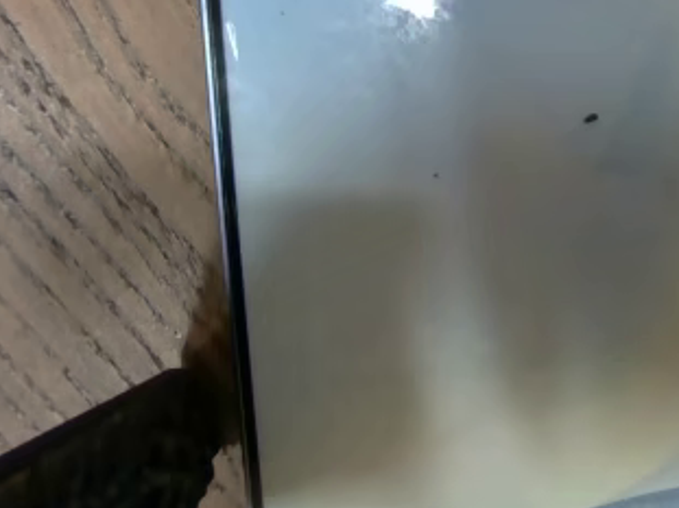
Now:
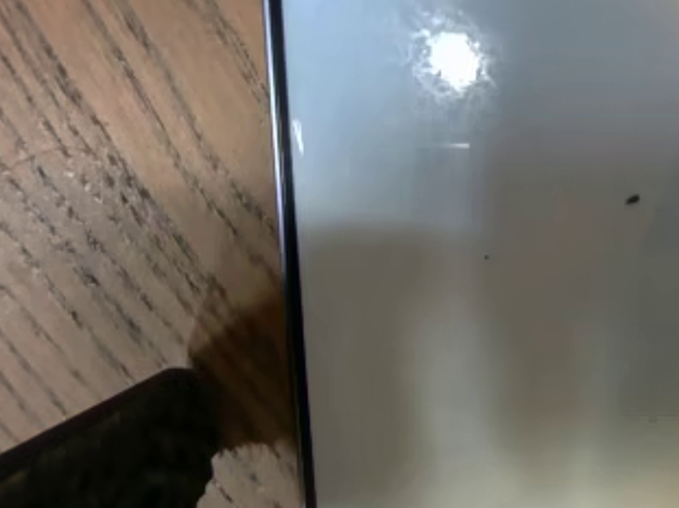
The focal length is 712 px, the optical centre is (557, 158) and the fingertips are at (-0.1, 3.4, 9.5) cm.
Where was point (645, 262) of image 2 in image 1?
[602, 185]
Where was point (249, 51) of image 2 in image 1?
out of view
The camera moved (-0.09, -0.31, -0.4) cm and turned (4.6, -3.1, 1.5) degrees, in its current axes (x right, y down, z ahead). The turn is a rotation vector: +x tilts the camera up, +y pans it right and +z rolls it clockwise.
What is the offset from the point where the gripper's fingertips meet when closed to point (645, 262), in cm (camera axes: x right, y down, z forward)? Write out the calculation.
In image 1: (602, 185)
Lens distortion: small
Without the rotation = (602, 185) rotated by (-4.6, 3.1, -1.5) degrees = (643, 241)
Parallax in y = 241 - 262 = -21 px
Pixels from centre = 241 - 158 = 83 px
Depth = (focal length × move down - pixels from centre × move ahead) / parallax = (712 × (-0.31) - 83 × (-0.4)) / (-21) = (-220.72 - (-33.2)) / (-21) = -187.52 / (-21) = 8.9 cm
Right of the camera = (x - centre x) × depth / focal length = (645 - 557) × 8.9 / 712 = 1.1 cm
Down from the camera = (y - centre y) × depth / focal length = (262 - 158) × 8.9 / 712 = 1.3 cm
Offset = (right, down, depth) - fingertips = (1.1, 1.3, 8.9) - (-0.1, 3.4, 9.5) = (1.2, -2.1, -0.6) cm
Between the fingers? no
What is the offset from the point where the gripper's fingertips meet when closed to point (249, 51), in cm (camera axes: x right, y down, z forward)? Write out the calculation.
In image 1: out of view, so can't triangulate
Depth by eye ≈ 8.9 cm
Right of the camera = (x - centre x) × depth / focal length = (249 - 557) × 8.9 / 712 = -3.9 cm
Down from the camera = (y - centre y) × depth / focal length = (51 - 158) × 8.9 / 712 = -1.3 cm
Offset = (right, down, depth) - fingertips = (-3.9, -1.3, 8.9) - (-0.1, 3.4, 9.5) = (-3.8, -4.7, -0.6) cm
Between the fingers? no
